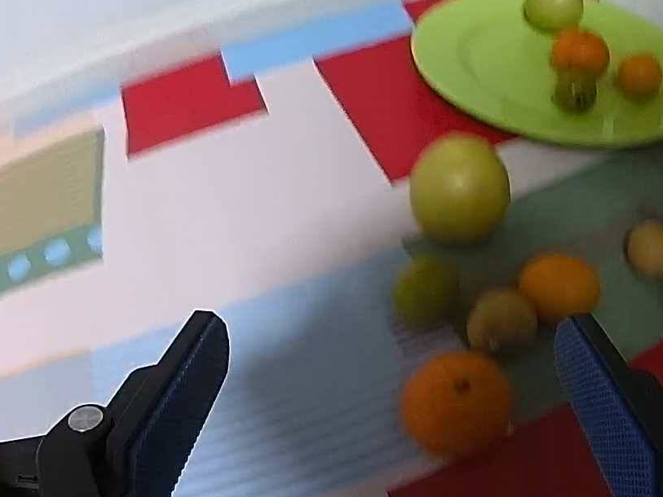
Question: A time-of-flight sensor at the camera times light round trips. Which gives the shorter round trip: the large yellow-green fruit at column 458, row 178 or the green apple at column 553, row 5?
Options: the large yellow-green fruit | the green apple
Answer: the large yellow-green fruit

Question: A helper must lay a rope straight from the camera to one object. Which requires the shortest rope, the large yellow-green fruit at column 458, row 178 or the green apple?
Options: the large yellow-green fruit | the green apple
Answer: the large yellow-green fruit

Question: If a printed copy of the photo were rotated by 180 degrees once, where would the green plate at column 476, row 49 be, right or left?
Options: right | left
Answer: left

